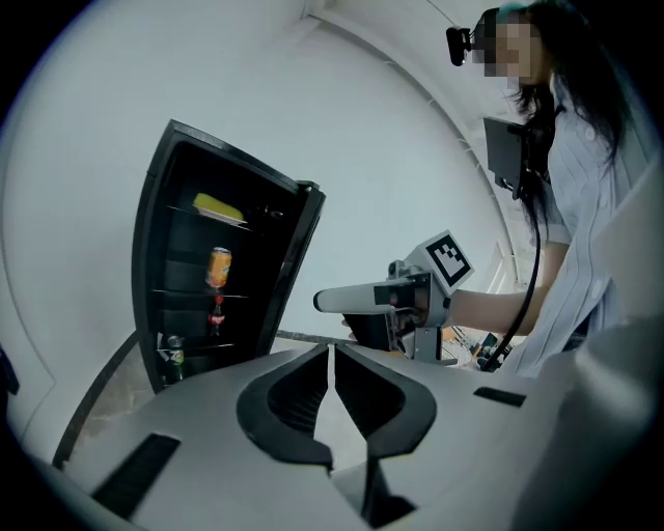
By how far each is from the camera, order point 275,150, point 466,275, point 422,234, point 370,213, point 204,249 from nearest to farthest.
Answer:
point 466,275 < point 204,249 < point 275,150 < point 370,213 < point 422,234

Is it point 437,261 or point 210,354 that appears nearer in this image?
point 437,261

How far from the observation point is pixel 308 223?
1.371ft

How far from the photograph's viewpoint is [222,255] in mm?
412

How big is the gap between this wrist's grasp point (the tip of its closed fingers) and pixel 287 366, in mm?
48

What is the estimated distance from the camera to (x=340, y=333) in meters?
1.45

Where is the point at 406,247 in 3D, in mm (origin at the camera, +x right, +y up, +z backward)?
(672, 173, -1346)

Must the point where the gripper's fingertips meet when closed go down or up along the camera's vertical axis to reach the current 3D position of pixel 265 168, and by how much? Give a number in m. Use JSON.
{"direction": "up", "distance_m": 0.288}

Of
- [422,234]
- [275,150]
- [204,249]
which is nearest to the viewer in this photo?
[204,249]

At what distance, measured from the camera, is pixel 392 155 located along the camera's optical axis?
105.3cm

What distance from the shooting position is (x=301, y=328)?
1.29m

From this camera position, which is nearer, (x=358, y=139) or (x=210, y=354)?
(x=210, y=354)

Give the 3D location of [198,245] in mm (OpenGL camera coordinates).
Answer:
(-498, 79, -479)

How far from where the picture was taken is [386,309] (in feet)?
0.53

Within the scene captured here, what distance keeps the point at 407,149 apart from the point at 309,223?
1.29 m

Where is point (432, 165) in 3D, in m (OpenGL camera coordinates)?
(0.947, 0.961, -1.191)

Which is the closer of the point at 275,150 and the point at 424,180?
the point at 275,150

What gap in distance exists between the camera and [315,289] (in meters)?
1.20

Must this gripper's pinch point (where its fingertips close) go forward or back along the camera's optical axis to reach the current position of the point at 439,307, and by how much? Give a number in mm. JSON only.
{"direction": "forward", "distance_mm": 31}

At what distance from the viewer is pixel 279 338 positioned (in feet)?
4.21

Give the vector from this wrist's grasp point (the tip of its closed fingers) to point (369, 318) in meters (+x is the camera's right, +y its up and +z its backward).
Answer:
(0.041, -0.016, -0.088)

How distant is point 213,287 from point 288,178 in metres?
0.40

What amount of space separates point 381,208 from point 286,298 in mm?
1029

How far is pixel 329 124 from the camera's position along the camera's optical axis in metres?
0.86

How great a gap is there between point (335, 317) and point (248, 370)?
4.456 ft

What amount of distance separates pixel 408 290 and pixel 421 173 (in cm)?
151.3
